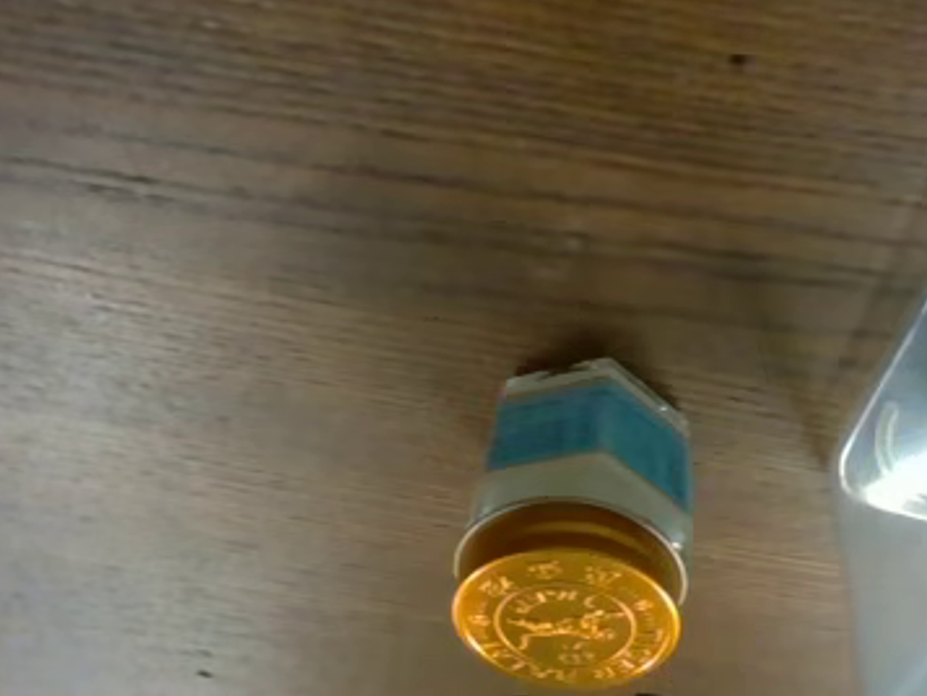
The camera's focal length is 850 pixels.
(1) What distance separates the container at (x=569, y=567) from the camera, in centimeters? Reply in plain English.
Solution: About 13.3 centimetres from the camera.
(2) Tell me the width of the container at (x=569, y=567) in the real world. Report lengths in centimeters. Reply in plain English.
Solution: My estimate is 3.7 centimetres.
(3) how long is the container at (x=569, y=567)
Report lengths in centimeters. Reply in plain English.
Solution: That's around 6.0 centimetres.
